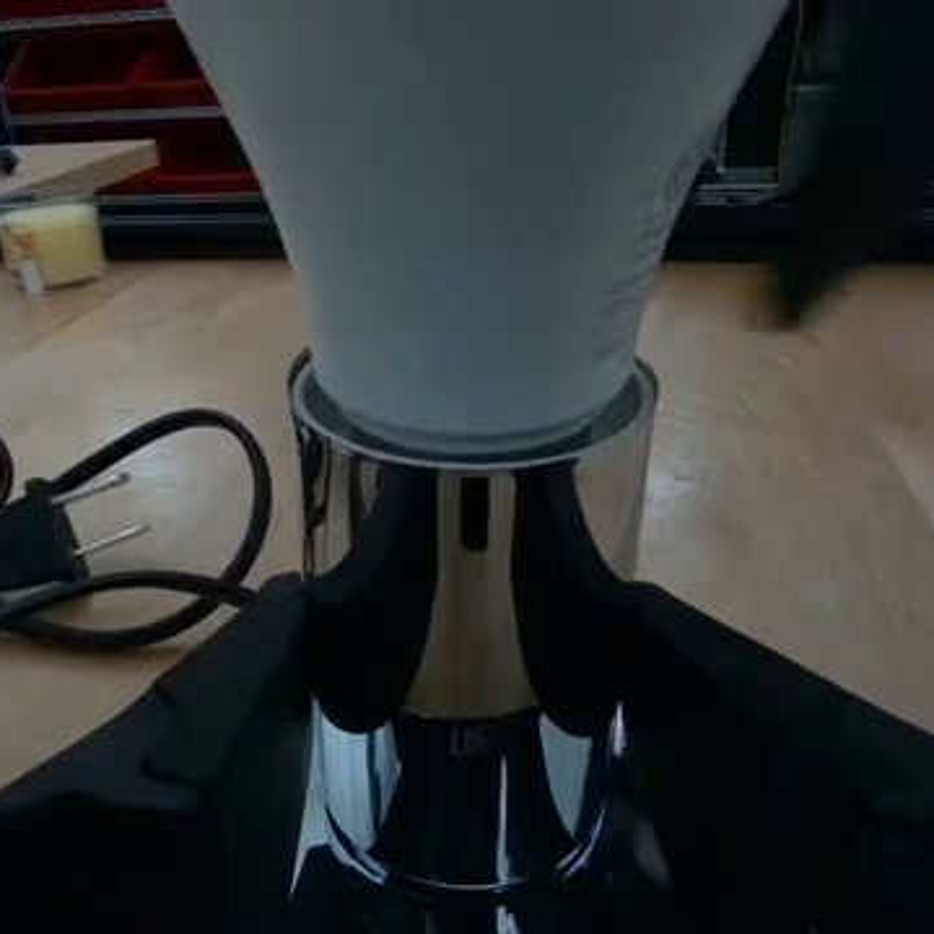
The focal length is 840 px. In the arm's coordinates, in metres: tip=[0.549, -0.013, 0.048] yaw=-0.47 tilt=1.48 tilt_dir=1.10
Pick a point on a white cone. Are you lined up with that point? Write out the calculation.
White cone: at (478, 180)
Going straight down, the gripper lands at: (466, 869)
Offset right in the picture ≈ -0.002 m
Offset up in the picture ≈ -0.025 m (measured in the arm's xy plane; from this camera angle, the point appears above the landing spot)
Picture right, in the arm's axes = (cos(yaw), sin(yaw)) = (cos(-0.47), sin(-0.47)) = (0.892, -0.453)
Picture up, in the arm's axes = (-sin(yaw), cos(yaw)) = (0.453, 0.892)
Move = offset right × picture right + offset up × picture up = -0.002 × (0.892, -0.453) + (-0.025) × (0.453, 0.892) = (-0.013, -0.021) m
Target = tip + move = (0.549, -0.013) + (-0.013, -0.021) = (0.536, -0.034) m
Distance to move = √((-0.013)² + (-0.021)²) = 0.025 m
Lined up (within 0.02 m)? 0.025 ≥ 0.02, so no
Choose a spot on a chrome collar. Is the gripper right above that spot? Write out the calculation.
Chrome collar: at (460, 561)
Going straight down, the gripper lands at: (466, 869)
Offset right in the picture ≈ -0.002 m
Offset up in the picture ≈ -0.020 m (measured in the arm's xy plane; from this camera angle, the point appears above the landing spot)
Picture right, in the arm's axes = (cos(yaw), sin(yaw)) = (cos(-0.47), sin(-0.47)) = (0.892, -0.453)
Picture up, in the arm's axes = (-sin(yaw), cos(yaw)) = (0.453, 0.892)
Move = offset right × picture right + offset up × picture up = -0.002 × (0.892, -0.453) + (-0.020) × (0.453, 0.892) = (-0.011, -0.017) m
Target = tip + move = (0.549, -0.013) + (-0.011, -0.017) = (0.538, -0.030) m
Distance to move = √((-0.011)² + (-0.017)²) = 0.02025 m
Lined up (within 0.02 m)? 0.02025 ≥ 0.02, so no
